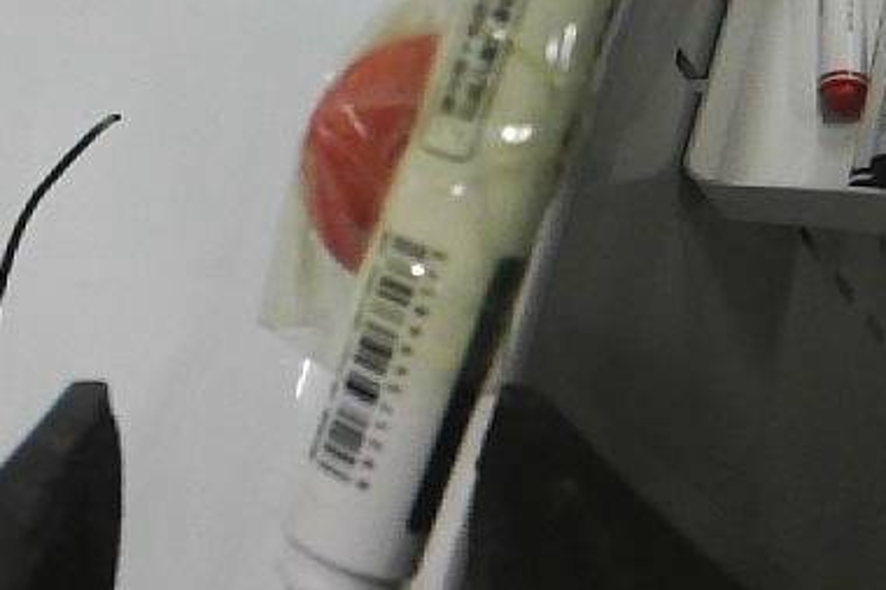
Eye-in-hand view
In the gripper's own coordinates, how far up or down is the white marker at x=481, y=166 from its approach axis?
Answer:
0.032 meters up
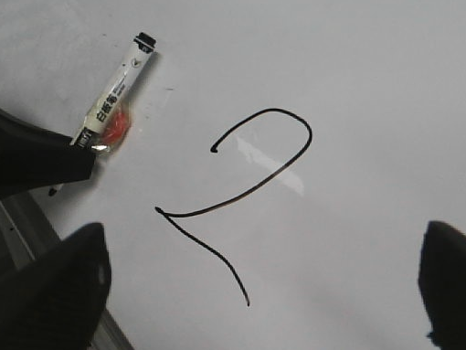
In the gripper's own coordinates, how far up or down is the white marker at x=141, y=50 from its approach axis?
Answer:
0.013 meters up
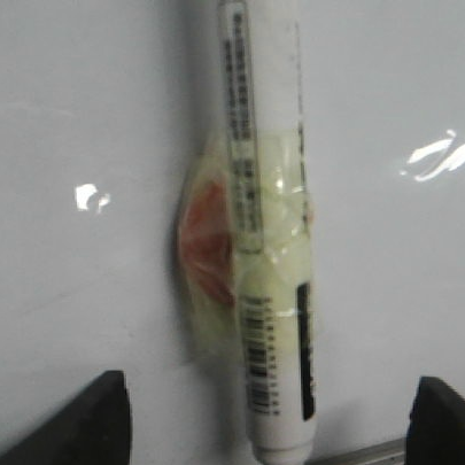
In the gripper's own coordinates, how far up or down is the white marker at x=258, y=29 from its approach axis?
Answer:
0.073 meters up
